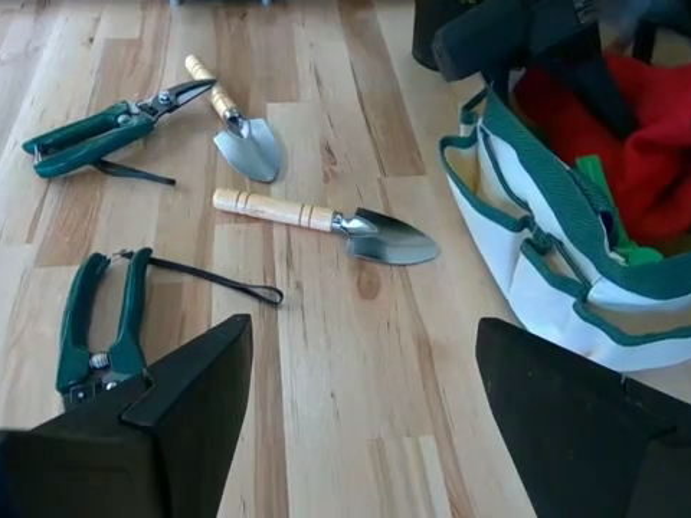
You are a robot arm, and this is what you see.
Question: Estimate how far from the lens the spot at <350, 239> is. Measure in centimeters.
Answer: 35.2

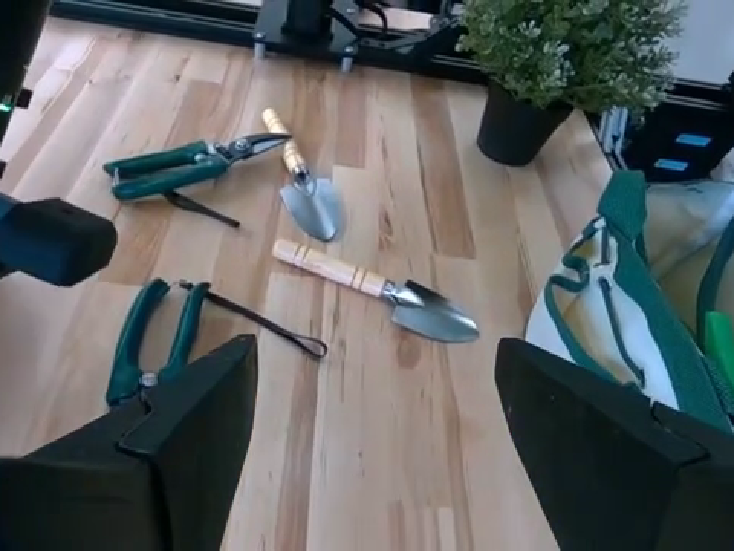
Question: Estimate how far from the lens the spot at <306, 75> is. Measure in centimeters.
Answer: 59.8

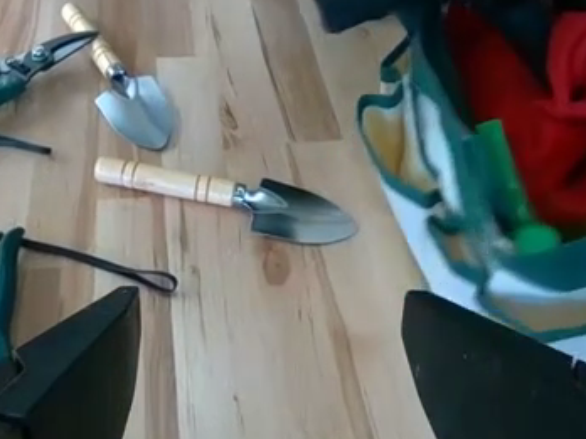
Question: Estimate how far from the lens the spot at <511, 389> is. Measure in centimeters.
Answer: 7.7

